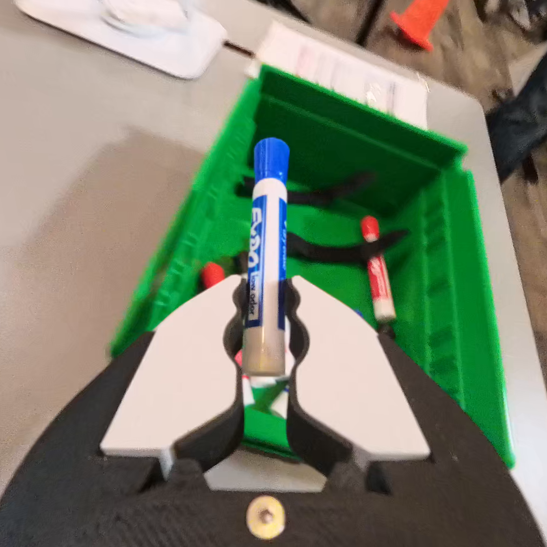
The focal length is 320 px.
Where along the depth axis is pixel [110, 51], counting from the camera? 41.3cm
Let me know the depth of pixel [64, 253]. 26.1cm
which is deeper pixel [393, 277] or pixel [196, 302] pixel [393, 277]
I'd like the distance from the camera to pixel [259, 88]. 30.4cm
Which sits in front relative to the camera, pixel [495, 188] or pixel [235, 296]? pixel [235, 296]
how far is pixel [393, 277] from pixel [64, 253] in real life 30.7cm
